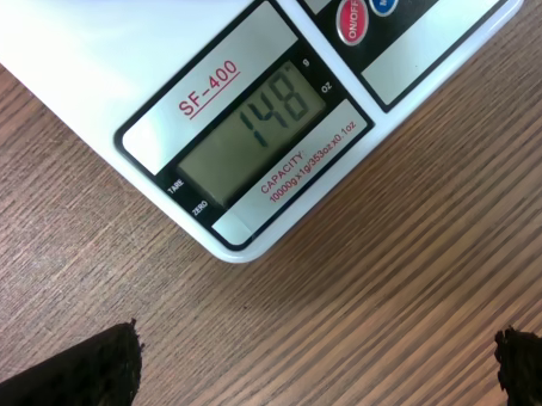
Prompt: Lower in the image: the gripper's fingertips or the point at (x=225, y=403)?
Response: The point at (x=225, y=403).

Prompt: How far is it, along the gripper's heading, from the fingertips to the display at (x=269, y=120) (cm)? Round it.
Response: Around 6 cm.

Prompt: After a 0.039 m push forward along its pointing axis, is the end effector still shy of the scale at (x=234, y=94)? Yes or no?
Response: Yes.

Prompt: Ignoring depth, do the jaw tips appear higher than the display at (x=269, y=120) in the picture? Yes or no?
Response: No.

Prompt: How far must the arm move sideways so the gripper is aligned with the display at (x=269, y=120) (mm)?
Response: 20 mm left.

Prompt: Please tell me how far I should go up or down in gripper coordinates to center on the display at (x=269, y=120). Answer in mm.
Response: 42 mm up.

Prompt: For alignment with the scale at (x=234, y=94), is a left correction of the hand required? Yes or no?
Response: Yes.

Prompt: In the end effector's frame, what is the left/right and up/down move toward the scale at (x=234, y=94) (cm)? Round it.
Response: 3 cm left / 5 cm up.

